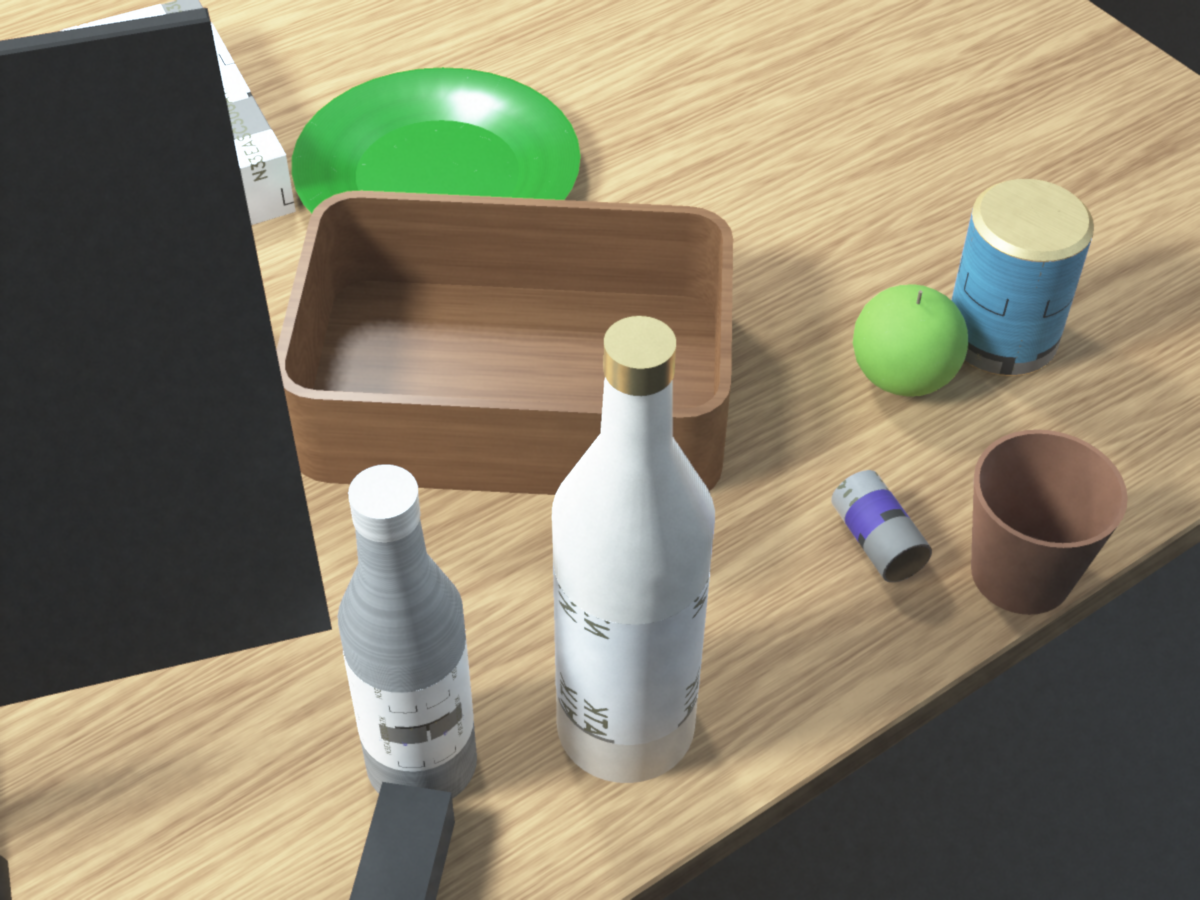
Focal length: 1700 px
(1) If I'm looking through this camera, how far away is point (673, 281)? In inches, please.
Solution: 44.6 inches
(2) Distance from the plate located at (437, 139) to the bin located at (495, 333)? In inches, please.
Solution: 8.0 inches
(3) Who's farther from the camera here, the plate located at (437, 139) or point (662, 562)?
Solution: The plate located at (437, 139)
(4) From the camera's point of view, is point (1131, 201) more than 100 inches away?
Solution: No
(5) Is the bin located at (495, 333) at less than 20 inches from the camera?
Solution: No
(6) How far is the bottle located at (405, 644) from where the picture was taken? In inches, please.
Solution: 30.9 inches
